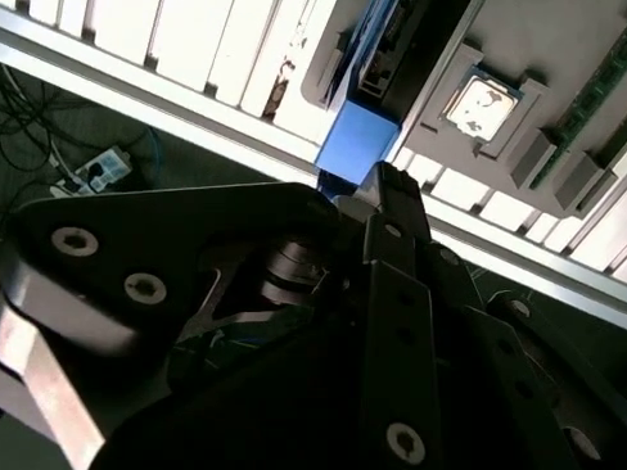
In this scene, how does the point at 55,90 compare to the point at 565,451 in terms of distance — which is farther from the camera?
the point at 55,90

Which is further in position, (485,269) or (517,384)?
(485,269)

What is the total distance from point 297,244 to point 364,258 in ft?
0.048

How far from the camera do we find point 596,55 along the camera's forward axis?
0.287m

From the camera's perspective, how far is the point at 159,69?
1.074 ft

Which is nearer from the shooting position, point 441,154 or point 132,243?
point 132,243

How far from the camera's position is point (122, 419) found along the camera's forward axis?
0.071 metres

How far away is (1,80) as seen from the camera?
47.96 inches

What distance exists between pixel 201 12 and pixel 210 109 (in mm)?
61

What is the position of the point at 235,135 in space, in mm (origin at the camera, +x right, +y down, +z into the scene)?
(-52, -68, 349)

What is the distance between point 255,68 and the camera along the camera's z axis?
322 mm

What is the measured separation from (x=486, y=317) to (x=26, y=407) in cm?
8.5

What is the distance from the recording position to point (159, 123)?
1.137ft

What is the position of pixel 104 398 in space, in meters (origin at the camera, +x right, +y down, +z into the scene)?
(-0.029, 0.023, 0.073)

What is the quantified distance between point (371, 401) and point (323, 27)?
27.6 centimetres

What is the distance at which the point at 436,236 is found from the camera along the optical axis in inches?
14.69

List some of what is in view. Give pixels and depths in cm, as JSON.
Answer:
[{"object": "disk", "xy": [356, 141], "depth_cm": 17.0}]

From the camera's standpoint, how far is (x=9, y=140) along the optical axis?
1.301 m
